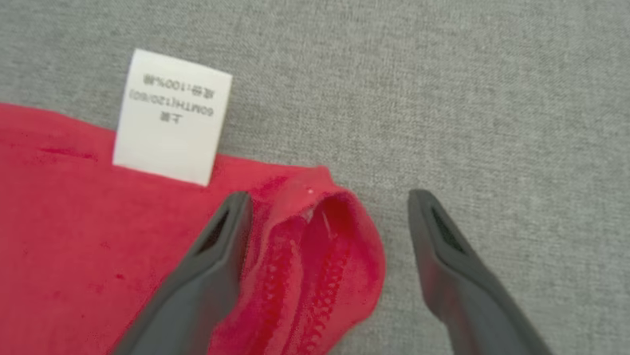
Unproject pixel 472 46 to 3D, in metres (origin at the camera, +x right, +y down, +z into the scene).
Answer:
(0.059, -0.049, 0.147)

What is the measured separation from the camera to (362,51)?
0.142 metres

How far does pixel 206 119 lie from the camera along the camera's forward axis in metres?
0.106

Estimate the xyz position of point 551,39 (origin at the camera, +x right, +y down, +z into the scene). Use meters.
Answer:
(0.093, -0.054, 0.151)

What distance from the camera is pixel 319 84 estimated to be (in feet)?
0.441

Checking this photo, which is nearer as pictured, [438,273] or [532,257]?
[438,273]

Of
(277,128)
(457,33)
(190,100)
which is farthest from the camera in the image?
(457,33)

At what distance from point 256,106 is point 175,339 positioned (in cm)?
8.1

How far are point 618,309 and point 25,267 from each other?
0.548 feet

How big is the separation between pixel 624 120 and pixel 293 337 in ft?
0.453

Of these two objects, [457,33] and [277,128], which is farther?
[457,33]

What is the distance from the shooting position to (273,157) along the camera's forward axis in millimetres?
123

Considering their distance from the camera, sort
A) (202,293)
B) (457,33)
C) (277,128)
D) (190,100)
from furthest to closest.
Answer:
(457,33), (277,128), (190,100), (202,293)

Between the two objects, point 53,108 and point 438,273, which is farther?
point 53,108

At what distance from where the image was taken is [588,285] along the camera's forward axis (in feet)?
0.381

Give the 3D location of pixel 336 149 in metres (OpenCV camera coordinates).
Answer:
(0.007, -0.009, 0.125)

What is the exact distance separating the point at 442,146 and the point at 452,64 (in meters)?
0.035

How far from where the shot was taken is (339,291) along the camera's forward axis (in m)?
0.106

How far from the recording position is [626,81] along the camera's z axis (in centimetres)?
14.7

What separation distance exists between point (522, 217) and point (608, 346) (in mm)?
42

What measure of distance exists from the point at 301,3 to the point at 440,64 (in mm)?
57

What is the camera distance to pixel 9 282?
0.101 meters

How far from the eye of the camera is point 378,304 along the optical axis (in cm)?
10.9
